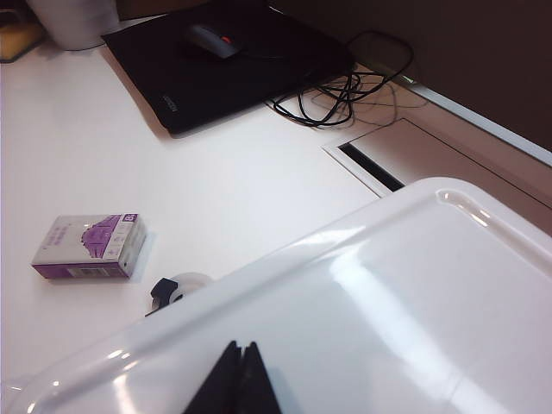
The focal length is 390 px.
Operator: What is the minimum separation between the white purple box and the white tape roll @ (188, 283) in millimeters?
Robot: about 36mm
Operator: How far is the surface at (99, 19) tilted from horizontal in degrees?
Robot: about 85 deg
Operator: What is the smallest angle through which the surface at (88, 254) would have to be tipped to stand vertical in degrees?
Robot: about 84 deg
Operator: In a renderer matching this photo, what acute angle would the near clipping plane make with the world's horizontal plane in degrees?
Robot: about 45 deg
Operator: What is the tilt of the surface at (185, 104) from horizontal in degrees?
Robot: about 3 deg
